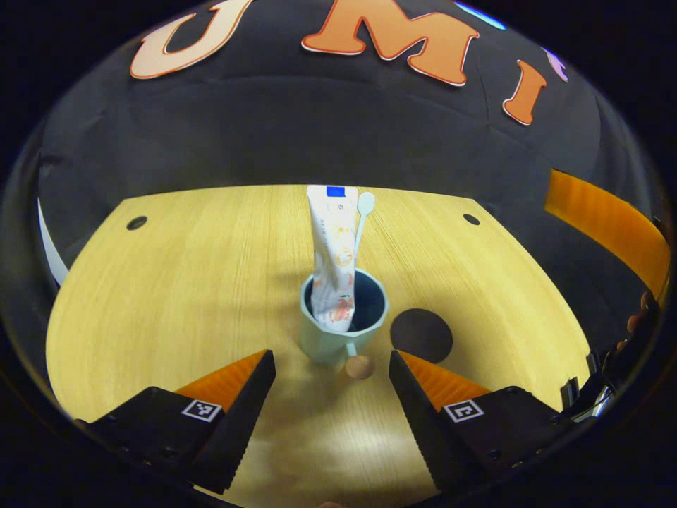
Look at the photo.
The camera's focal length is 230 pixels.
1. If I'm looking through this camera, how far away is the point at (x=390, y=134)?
Seen from the camera, the point at (x=390, y=134) lies at a depth of 457 mm.
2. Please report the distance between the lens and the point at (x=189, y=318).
The camera depth at the point at (x=189, y=318) is 245 mm.
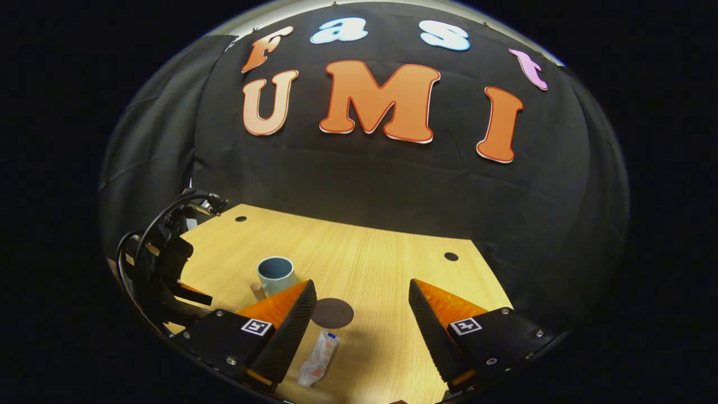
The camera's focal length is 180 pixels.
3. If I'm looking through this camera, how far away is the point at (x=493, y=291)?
Seen from the camera, the point at (x=493, y=291) lies at a depth of 339 mm.
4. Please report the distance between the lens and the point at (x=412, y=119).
The camera depth at the point at (x=412, y=119) is 460 mm.
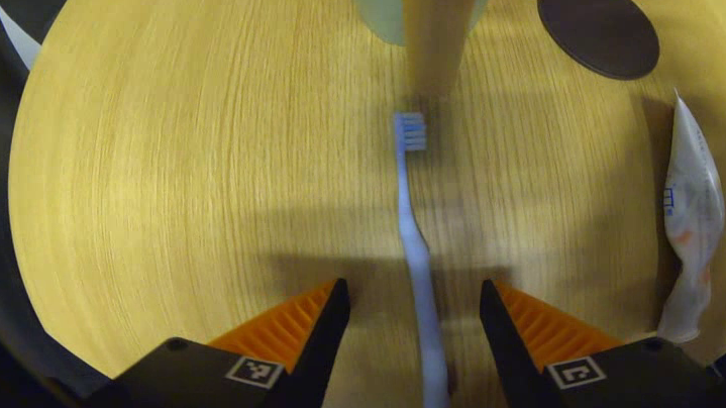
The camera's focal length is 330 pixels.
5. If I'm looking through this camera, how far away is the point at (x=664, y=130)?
Seen from the camera, the point at (x=664, y=130) lies at a depth of 142 mm.
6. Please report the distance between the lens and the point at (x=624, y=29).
The camera depth at the point at (x=624, y=29) is 141 mm.
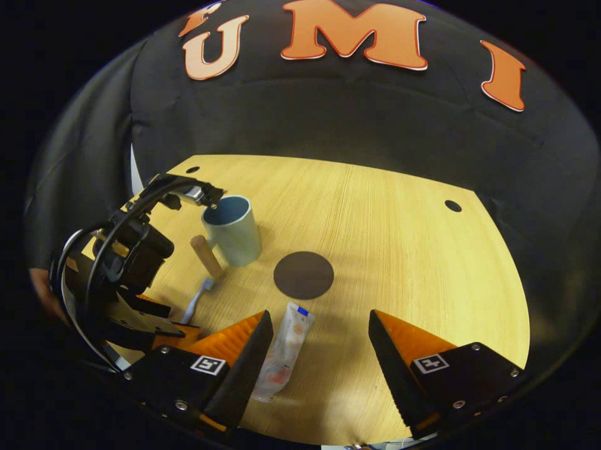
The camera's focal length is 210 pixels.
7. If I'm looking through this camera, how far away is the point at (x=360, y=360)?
Seen from the camera, the point at (x=360, y=360) lies at a depth of 190 mm.
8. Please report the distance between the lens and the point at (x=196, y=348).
The camera depth at the point at (x=196, y=348) is 83 mm.
